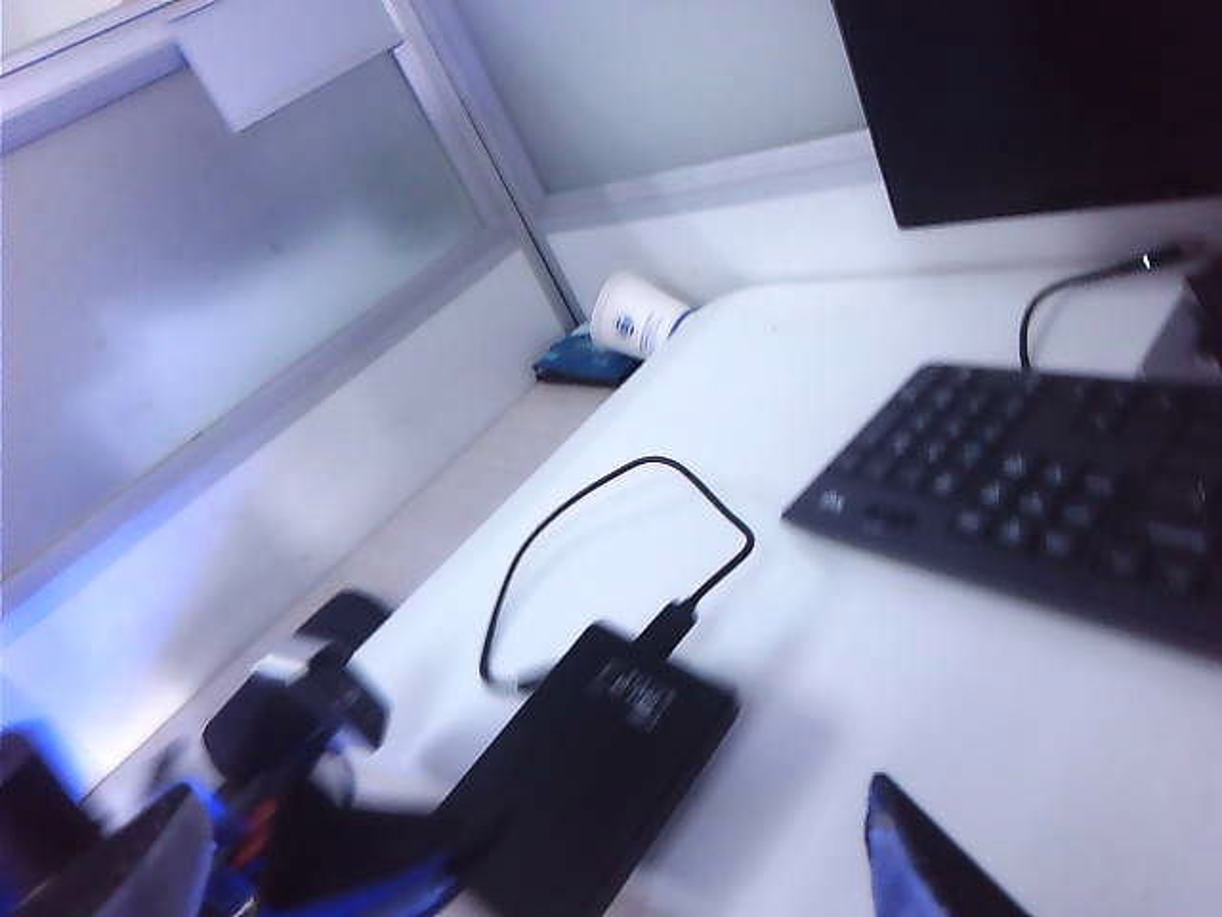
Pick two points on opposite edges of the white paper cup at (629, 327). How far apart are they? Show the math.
Physical span ≈ 6.6 cm
Edge pixels: (616, 351), (654, 286)
Span in the image = √((654 − 616)² + (351 − 286)²) = 75 px
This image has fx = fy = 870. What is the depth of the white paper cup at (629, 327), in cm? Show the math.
Depth = focal length × physical span / span in the image = 870 × 6.6 / 75 = 76.6 cm
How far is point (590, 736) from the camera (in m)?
0.388
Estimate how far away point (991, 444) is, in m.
0.417
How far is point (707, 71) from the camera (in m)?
0.648
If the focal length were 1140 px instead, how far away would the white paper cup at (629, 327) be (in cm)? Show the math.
Depth = focal length × physical span / span in the image = 1140 × 6.6 / 75 = 100.3 cm
